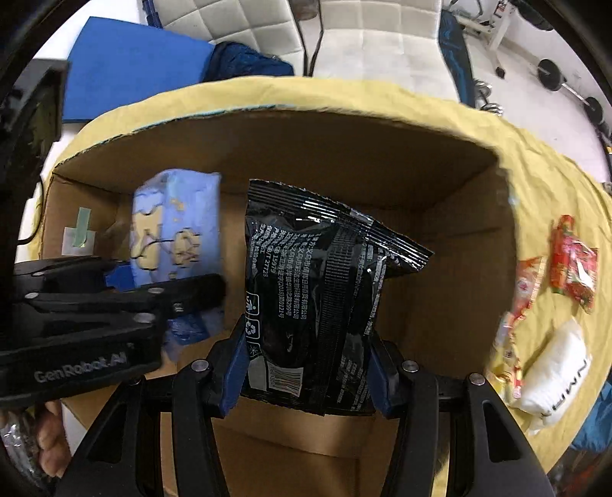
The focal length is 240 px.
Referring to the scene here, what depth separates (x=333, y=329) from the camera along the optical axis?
0.272ft

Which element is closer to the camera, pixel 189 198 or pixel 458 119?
pixel 189 198

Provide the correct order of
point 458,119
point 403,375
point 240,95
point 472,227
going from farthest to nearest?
point 240,95 → point 458,119 → point 472,227 → point 403,375

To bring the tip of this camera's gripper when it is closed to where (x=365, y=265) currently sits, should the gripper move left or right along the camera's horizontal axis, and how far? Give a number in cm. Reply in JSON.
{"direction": "right", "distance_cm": 2.0}

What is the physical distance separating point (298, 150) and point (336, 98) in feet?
0.380

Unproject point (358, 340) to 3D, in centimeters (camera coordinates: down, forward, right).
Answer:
(3.0, 8.3, 2.1)

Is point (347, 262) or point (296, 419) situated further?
point (296, 419)

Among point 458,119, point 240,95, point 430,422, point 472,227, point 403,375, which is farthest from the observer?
point 240,95

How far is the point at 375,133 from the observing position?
7.1 centimetres

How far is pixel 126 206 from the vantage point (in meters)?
0.203

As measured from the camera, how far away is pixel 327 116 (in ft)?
0.220

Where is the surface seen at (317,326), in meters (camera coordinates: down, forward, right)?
(0.025, 0.084, 0.005)

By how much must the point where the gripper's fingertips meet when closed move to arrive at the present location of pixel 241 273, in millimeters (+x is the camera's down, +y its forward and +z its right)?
(-25, 50, -50)

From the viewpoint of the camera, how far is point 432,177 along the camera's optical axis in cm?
9.3

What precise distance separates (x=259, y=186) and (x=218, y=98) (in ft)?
0.607

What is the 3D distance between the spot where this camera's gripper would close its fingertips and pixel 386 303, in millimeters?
67

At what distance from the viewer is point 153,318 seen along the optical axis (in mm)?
70

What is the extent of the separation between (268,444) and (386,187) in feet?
0.813

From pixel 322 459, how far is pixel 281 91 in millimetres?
351

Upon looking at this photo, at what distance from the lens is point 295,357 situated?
8.9 cm

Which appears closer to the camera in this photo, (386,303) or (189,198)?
(189,198)

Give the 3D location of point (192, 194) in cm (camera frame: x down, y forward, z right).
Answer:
(-3.1, 10.0, -5.3)

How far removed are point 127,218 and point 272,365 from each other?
0.228 meters

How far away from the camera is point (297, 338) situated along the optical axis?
8.6cm

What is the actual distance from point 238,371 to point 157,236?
0.241 ft

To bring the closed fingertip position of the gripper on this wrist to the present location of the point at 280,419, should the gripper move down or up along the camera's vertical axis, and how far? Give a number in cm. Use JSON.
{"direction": "down", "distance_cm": 11.0}

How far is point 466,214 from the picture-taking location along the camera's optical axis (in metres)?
0.089
